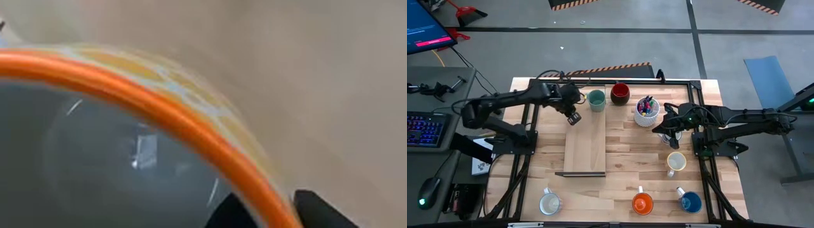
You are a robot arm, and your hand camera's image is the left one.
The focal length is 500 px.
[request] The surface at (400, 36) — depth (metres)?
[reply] Somewhere near 0.182 metres.
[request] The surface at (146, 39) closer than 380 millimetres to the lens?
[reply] Yes
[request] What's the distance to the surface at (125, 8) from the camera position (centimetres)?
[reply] Approximately 19.0 centimetres.
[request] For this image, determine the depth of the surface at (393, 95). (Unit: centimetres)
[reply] That's 18.2 centimetres.
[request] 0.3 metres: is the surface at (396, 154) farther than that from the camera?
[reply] No
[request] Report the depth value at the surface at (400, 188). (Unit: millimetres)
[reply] Depth: 182 millimetres.
